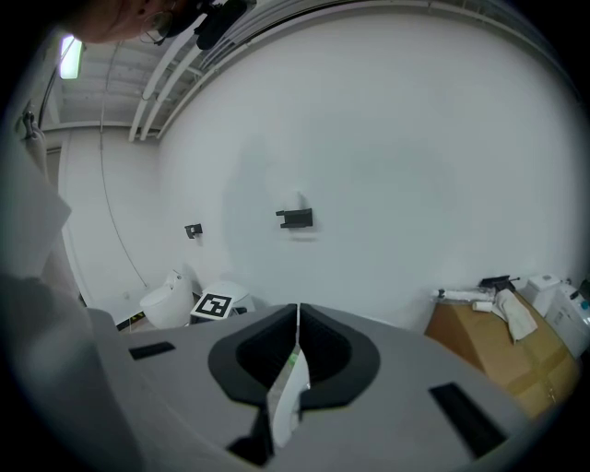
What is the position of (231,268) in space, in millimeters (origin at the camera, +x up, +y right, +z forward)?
(-252, -595, 1126)

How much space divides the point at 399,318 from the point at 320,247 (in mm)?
656

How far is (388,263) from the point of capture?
0.633m

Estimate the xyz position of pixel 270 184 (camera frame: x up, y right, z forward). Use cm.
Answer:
(32.2, -17.5, 77.5)

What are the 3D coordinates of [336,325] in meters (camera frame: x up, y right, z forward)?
(-0.051, 0.022, 0.073)

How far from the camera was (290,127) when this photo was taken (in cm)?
63.6

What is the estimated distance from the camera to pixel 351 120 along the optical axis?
518 mm

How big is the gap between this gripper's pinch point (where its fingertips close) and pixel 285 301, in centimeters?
95.8

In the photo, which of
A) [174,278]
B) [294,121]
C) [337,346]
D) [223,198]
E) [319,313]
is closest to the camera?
[337,346]

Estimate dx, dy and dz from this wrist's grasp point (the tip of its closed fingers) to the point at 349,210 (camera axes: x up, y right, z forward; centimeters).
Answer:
(19.4, 24.7, 54.2)

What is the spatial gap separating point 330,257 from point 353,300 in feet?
0.973

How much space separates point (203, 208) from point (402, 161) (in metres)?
1.460

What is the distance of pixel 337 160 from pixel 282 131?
0.363 m

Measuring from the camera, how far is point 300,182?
70.3 centimetres

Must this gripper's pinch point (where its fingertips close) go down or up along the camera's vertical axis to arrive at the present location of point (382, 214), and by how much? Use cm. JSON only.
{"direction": "up", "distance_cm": 17.2}

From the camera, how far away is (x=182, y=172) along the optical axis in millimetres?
1126

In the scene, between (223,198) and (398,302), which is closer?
(398,302)

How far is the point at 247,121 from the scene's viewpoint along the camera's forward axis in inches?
28.24

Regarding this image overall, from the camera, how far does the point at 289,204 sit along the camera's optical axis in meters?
0.700

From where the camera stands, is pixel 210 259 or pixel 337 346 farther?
pixel 210 259

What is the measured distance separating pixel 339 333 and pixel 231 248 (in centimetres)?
114.3

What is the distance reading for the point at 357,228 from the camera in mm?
656

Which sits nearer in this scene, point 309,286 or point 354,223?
point 354,223

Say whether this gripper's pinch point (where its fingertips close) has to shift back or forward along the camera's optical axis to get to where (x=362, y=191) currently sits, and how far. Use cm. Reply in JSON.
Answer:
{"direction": "forward", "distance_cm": 49.4}

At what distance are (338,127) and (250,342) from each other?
79.7 centimetres

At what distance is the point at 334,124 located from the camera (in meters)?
0.554

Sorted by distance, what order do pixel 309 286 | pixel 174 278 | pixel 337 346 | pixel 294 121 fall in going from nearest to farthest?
pixel 337 346 → pixel 294 121 → pixel 309 286 → pixel 174 278
